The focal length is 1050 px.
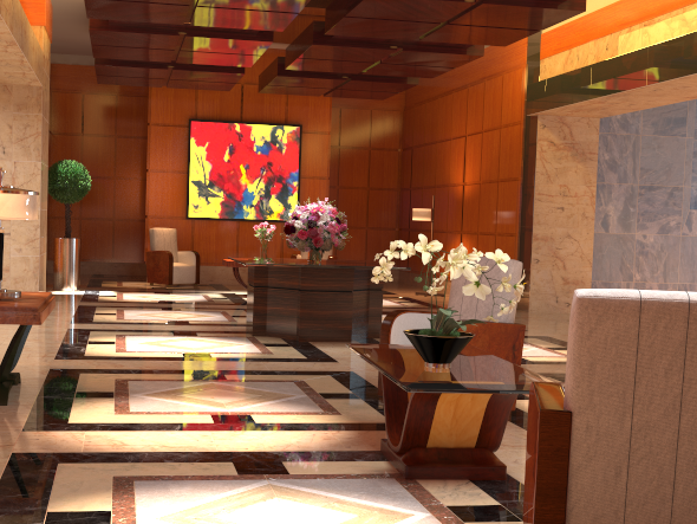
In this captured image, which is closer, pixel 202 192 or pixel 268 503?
pixel 268 503

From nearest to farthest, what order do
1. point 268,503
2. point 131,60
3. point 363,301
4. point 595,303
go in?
point 595,303 → point 268,503 → point 363,301 → point 131,60

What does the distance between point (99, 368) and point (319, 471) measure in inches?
135

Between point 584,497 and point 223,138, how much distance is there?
15.4m

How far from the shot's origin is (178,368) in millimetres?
7916

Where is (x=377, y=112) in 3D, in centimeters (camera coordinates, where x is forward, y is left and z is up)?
(2116, -57, 299)

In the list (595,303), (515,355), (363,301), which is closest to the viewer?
(595,303)

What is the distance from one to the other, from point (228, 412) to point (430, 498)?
2.08 m

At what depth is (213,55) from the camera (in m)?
13.7

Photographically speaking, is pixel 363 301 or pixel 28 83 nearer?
pixel 363 301

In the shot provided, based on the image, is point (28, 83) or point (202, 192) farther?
point (202, 192)

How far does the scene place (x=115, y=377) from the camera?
7.33 meters

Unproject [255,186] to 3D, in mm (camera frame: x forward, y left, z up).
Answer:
(18442, 1639, 1331)

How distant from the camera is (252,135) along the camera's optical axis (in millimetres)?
18383

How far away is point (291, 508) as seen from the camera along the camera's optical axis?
4164mm

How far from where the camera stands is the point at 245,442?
5.35 meters

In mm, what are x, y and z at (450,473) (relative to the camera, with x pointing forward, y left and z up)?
(4753, -463, -961)

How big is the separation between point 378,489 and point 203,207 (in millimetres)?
14113

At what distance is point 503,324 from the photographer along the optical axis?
6.33 meters

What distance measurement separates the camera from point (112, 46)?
13254 millimetres

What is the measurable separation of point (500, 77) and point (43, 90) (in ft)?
22.2

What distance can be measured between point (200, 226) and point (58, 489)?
1418 centimetres

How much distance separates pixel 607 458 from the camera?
134 inches
